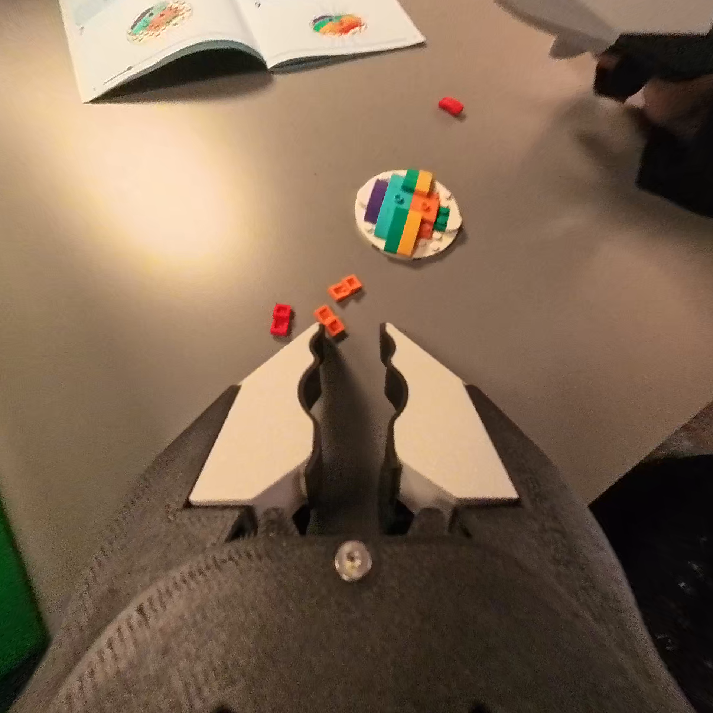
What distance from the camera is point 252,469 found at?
0.069 meters

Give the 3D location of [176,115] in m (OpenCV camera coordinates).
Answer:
(-0.115, -0.154, 0.191)

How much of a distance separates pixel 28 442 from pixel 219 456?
12.5cm

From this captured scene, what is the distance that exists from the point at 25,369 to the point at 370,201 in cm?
19.2

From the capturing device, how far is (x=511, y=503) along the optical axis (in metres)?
0.063

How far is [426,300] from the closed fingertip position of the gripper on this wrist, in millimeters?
45

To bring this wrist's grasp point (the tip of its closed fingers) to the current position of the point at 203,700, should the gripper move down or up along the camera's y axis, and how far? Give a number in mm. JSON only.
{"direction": "down", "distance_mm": 58}

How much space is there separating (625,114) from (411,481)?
1.093 ft

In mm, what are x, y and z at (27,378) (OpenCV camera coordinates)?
(-151, 10, 137)

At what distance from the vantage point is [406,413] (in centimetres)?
8.4

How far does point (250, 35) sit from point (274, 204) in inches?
5.50

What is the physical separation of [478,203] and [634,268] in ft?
0.347

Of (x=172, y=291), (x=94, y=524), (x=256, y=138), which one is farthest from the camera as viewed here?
(x=256, y=138)

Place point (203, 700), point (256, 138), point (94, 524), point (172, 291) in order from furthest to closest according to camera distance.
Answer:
1. point (256, 138)
2. point (172, 291)
3. point (94, 524)
4. point (203, 700)

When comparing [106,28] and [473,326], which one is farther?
[106,28]

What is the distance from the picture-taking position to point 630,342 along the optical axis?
0.172 metres

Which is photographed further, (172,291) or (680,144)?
(680,144)

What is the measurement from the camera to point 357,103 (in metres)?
0.209

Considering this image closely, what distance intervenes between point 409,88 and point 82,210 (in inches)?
8.99

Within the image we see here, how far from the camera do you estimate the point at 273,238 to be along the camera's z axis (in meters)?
0.172

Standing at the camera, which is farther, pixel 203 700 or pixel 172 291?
pixel 172 291

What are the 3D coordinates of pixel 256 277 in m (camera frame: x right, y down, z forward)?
(-0.054, -0.043, 0.163)

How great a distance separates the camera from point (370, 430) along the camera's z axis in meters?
0.145

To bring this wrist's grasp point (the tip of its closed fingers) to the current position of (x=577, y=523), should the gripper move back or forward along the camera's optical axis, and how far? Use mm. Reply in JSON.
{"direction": "back", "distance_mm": 93}

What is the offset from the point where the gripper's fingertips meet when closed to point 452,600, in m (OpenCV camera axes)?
(0.015, 0.052, -0.106)

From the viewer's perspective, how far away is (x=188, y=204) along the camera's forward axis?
17.3 centimetres

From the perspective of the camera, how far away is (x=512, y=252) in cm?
18.4
